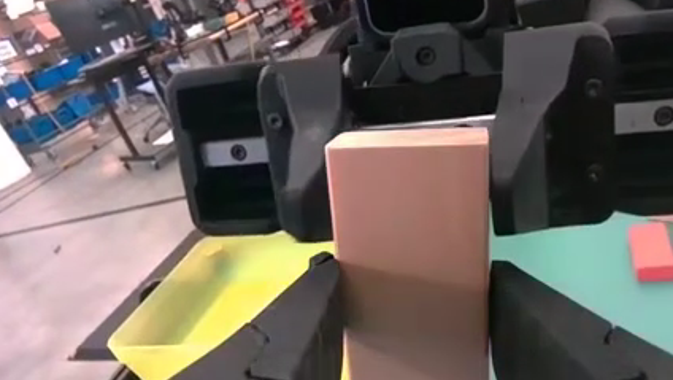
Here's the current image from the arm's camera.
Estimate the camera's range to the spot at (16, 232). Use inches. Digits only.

166.4

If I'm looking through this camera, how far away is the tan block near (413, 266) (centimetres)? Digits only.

9.9

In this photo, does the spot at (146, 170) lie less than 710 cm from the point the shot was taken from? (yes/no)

Yes.

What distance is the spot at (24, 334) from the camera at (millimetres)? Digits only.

2684

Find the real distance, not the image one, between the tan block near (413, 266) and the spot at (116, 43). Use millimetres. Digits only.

4706

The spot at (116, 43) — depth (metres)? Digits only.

4.280

